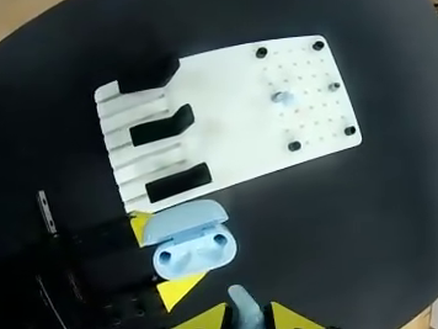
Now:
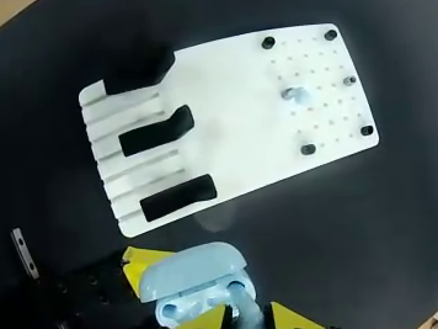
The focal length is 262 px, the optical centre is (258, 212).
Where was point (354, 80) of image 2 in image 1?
[339, 86]
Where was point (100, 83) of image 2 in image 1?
[114, 83]
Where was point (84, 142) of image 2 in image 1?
[97, 134]
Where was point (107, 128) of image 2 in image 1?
[119, 123]
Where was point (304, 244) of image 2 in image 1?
[291, 232]
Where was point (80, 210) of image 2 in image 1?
[90, 194]
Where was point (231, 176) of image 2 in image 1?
[226, 167]
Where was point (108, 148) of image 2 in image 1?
[119, 140]
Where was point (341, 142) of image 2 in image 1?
[325, 140]
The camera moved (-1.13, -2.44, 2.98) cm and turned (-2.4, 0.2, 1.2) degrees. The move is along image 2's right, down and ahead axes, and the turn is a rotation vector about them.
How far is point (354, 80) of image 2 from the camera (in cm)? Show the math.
Match in image 1: (339, 86)
Lens distortion: too large to triangulate
Estimated depth ≈ 24.9 cm
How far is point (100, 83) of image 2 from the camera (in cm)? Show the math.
Match in image 1: (114, 83)
Lens distortion: too large to triangulate
Estimated depth ≈ 19.6 cm
